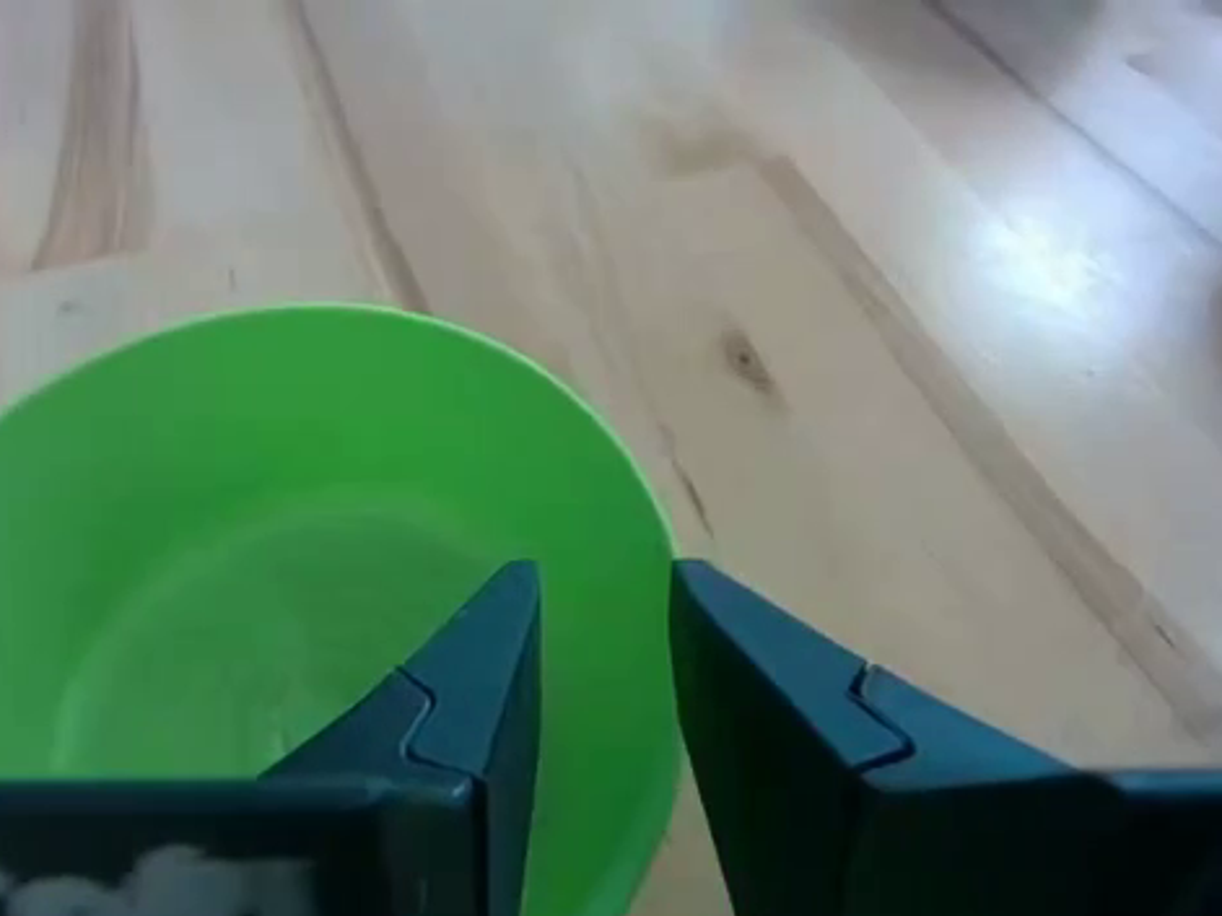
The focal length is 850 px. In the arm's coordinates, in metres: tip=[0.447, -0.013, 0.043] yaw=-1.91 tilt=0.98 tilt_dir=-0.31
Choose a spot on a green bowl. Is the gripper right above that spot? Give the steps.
Green bowl: at (175, 559)
Where the gripper would land: (617, 664)
Error right in the image ≈ -0.078 m
Error up in the image ≈ 0.025 m
Image right, in the arm's axes = (cos(yaw), sin(yaw)) = (cos(-1.91), sin(-1.91)) = (-0.333, -0.943)
Image up, in the arm's axes = (-sin(yaw), cos(yaw)) = (0.943, -0.333)
Move = error right · image right + error up · image up = -0.078 · (-0.333, -0.943) + 0.025 · (0.943, -0.333) = (0.050, 0.065) m
Target = tip + move = (0.447, -0.013) + (0.050, 0.065) = (0.497, 0.052) m
Distance to move = √(0.050² + 0.065²) = 0.082 m
Lined up (within 0.02 m)? 0.082 ≥ 0.02, so no
